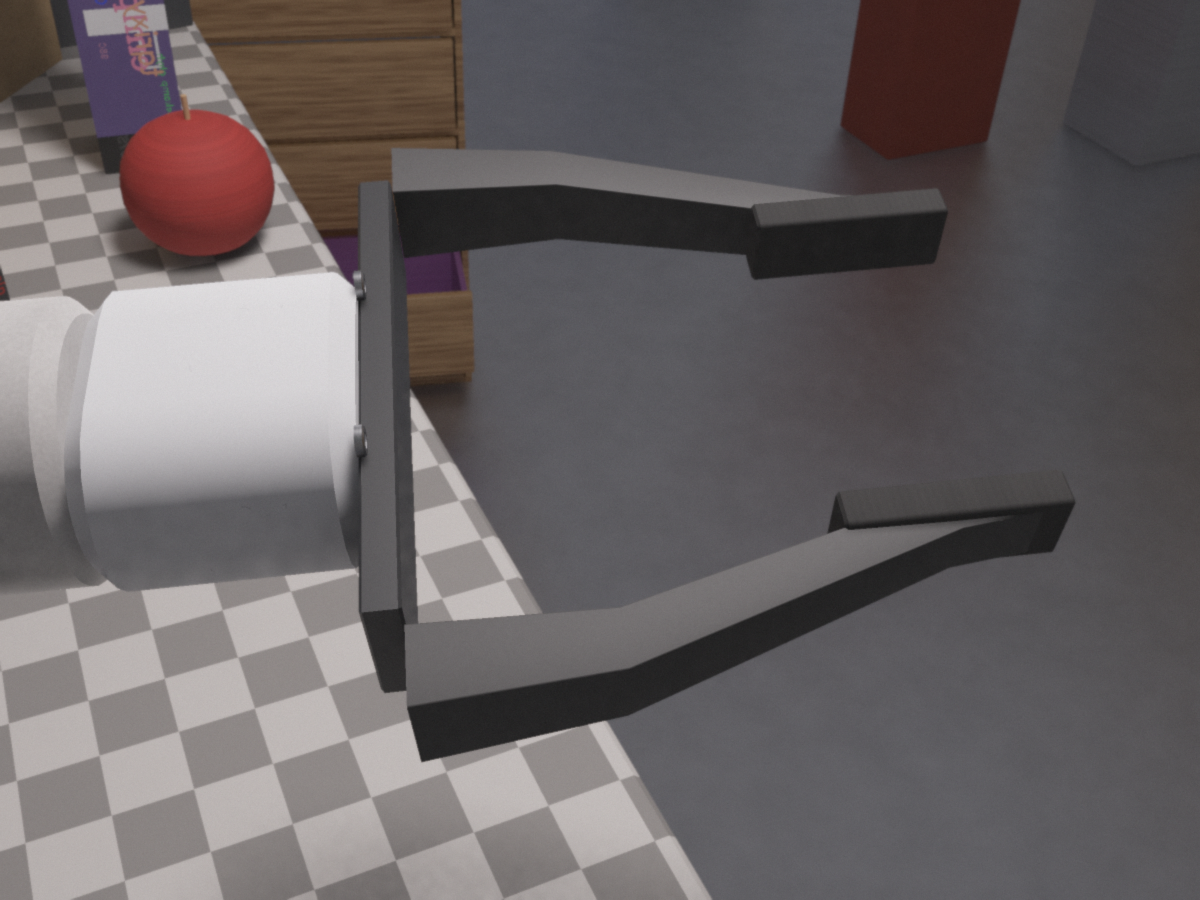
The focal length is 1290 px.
How far is the point at (105, 594) from the point at (904, 326) in inches? Answer in JSON. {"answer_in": 77.1}
How far is the point at (161, 51) from the point at (553, 73) in inches? Answer in JSON. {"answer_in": 100.2}
How far is the point at (287, 270) from the point at (50, 571) in inches? Answer in JSON. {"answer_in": 14.8}
Depth estimate for the point at (44, 315), please. (in inches) Answer in JSON. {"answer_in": 7.9}
Who is nearer to the camera, the point at (553, 73) or the point at (105, 594)? Answer in JSON. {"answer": "point at (105, 594)"}
Which lies at the greater depth: the point at (161, 51) or the point at (904, 326)? Answer in JSON. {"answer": "point at (904, 326)"}
Determine whether the point at (50, 571) is positioned farther from the camera than the point at (287, 270). Answer in JSON. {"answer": false}
